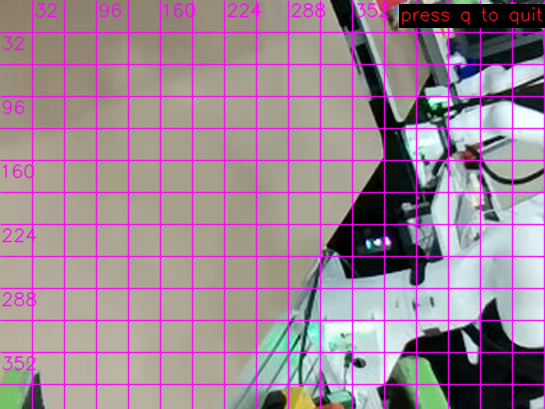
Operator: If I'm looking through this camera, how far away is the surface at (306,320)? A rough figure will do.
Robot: 0.97 m.
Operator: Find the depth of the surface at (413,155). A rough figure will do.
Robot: 2.01 m.
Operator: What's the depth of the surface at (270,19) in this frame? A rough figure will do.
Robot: 0.74 m.
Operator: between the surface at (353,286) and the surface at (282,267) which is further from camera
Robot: The surface at (353,286).
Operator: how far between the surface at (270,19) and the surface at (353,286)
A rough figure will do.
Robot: 0.47 m.
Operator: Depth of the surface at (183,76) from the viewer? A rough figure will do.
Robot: 0.51 m.
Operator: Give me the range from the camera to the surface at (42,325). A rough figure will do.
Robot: 0.30 m.
